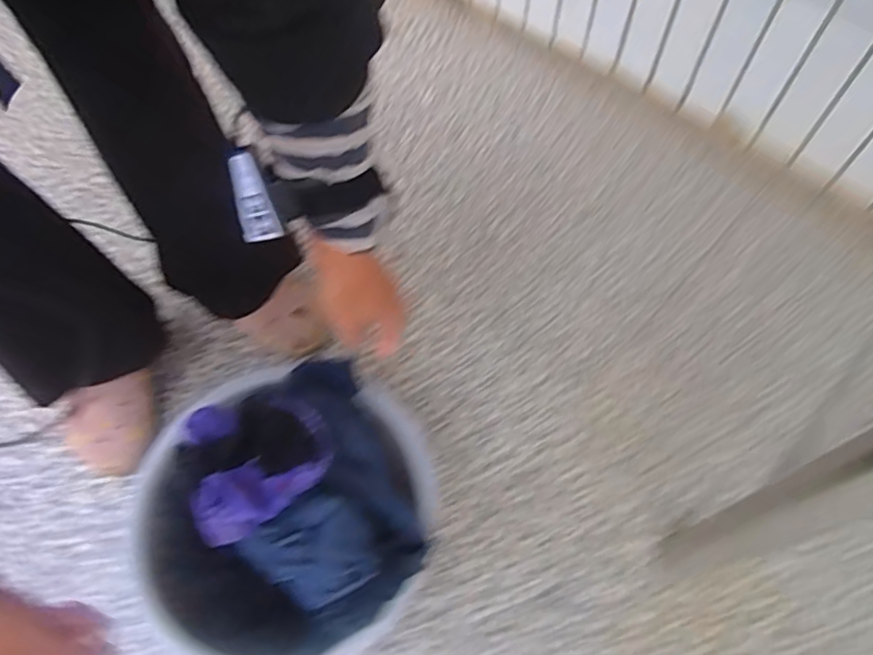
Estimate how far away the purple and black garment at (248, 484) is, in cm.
52.4
